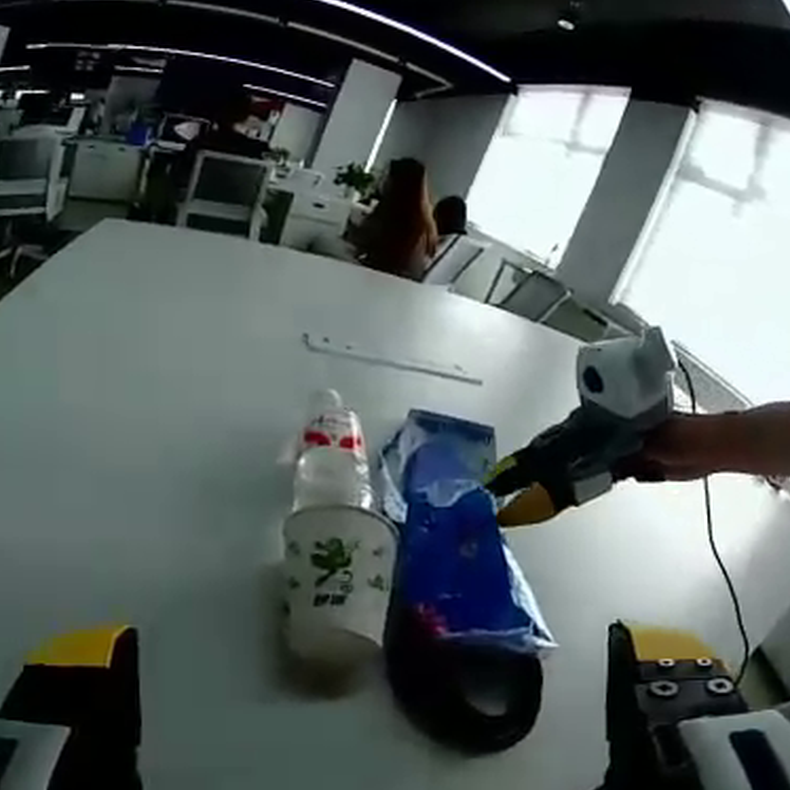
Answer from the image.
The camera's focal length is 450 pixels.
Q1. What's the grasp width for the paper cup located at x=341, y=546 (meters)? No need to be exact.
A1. 0.06

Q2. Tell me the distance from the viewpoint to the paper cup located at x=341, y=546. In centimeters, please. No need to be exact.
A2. 24

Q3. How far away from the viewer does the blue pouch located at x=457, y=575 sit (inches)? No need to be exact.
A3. 11

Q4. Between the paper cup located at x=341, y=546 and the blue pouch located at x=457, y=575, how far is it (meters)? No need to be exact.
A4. 0.09

